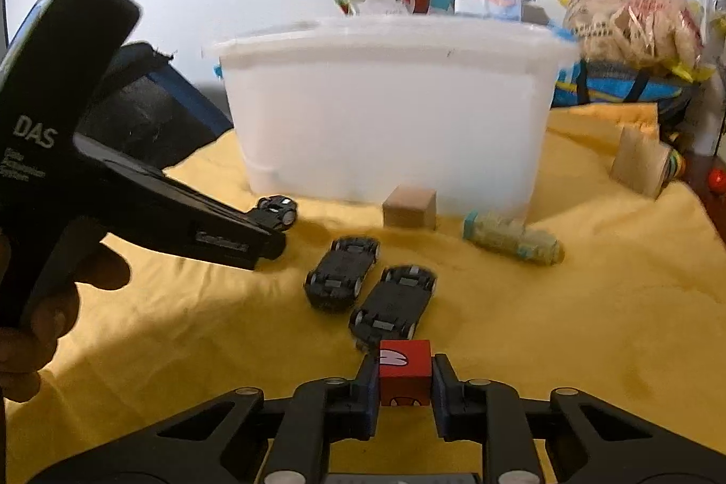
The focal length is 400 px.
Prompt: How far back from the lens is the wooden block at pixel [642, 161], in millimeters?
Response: Roughly 337mm.

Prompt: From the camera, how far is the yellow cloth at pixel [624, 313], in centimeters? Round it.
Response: Around 20cm.

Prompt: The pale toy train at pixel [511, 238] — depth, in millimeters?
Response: It's about 248mm away.

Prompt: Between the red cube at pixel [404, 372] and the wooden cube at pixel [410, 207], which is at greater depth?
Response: Looks like the wooden cube.

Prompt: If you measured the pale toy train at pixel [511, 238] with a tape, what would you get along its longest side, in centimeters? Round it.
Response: It's about 7cm long.

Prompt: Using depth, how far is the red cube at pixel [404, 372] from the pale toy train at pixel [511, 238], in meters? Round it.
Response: approx 0.15m

